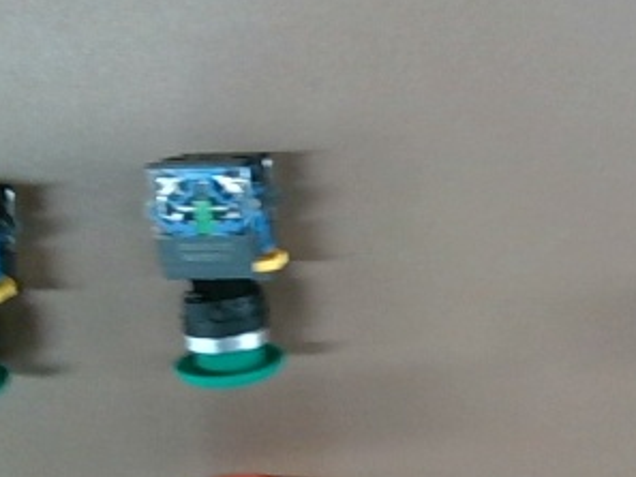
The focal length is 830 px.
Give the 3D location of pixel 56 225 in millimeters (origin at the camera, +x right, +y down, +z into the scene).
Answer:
(-94, -4, 322)

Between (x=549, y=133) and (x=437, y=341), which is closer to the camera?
(x=549, y=133)

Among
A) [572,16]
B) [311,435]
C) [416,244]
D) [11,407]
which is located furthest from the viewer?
[11,407]

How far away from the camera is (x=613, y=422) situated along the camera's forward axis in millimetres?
297

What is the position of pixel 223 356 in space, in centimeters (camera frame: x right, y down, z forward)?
(-3.1, 4.1, 29.2)

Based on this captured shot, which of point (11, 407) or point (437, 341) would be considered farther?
point (11, 407)

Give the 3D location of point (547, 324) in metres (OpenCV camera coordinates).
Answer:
(0.083, 0.031, 0.292)

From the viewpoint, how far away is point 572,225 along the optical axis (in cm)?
28.1

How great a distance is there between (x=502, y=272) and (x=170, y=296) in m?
0.123

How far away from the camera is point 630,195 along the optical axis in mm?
274

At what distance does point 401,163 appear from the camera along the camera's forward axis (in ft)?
0.945

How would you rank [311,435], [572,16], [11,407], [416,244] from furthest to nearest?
[11,407] → [311,435] → [416,244] → [572,16]

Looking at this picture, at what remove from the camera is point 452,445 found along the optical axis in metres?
0.313

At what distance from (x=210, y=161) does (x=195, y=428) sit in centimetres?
11.3

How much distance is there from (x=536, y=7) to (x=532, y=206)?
2.62 inches

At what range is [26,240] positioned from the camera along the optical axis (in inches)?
12.82

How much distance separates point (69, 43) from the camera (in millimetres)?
301

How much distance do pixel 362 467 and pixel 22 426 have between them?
0.448 feet

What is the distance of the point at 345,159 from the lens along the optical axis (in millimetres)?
292

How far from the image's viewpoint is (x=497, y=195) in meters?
0.284

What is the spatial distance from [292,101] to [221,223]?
0.160 ft

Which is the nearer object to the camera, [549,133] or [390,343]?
[549,133]
